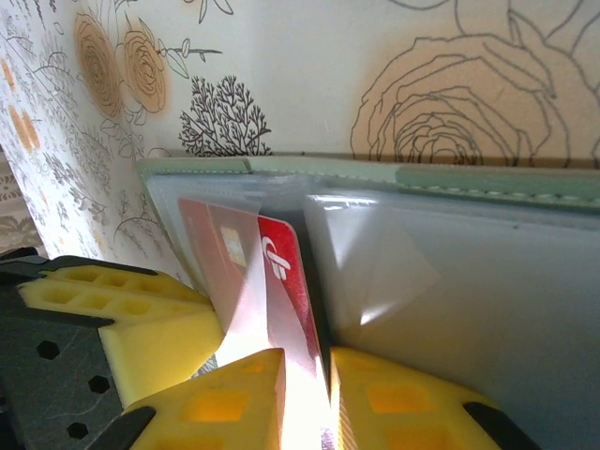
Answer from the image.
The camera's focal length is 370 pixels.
Seen from the camera, the red credit card at [282, 272] lies at a depth of 4 inches.
Point [166, 65] appears at a camera distance of 4 inches.
Point [194, 262] has a depth from the camera of 5 inches.
Depth-wise, of point [157, 54] and point [503, 279], the nearer is point [503, 279].
The z-distance from the camera to point [302, 331] is 4 inches.
Seen from the camera, point [158, 45] lies at a depth of 4 inches.
